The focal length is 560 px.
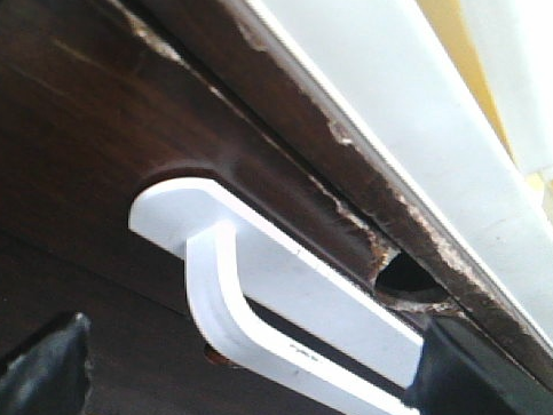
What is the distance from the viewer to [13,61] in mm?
112

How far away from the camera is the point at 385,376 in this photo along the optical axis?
255 millimetres

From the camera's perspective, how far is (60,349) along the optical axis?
0.312 ft

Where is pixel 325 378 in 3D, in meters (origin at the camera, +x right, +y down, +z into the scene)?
(0.014, 0.050, 0.168)

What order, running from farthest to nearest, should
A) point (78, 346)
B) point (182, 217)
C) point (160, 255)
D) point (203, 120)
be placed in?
point (160, 255) > point (182, 217) > point (203, 120) > point (78, 346)

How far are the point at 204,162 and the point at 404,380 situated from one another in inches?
6.47

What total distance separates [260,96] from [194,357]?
14.0 cm

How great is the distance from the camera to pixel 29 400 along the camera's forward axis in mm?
84

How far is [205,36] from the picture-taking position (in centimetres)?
11.2

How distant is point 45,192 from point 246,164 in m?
0.052

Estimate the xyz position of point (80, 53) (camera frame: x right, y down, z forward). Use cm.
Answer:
(-3.9, -3.1, 11.2)

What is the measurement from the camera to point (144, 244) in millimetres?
165

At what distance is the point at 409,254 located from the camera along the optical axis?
0.600ft

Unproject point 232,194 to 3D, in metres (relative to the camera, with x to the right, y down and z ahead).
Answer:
(-0.012, -0.003, 0.150)

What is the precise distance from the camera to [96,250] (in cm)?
16.5

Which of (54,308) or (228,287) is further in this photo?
(54,308)

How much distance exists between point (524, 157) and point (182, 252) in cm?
10.2

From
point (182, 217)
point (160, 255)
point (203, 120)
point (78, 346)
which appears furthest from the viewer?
point (160, 255)

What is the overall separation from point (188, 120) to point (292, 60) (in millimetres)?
27

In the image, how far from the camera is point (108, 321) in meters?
0.201

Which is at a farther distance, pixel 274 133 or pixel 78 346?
pixel 274 133

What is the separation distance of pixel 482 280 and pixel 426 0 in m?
0.115

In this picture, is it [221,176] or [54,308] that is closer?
[221,176]
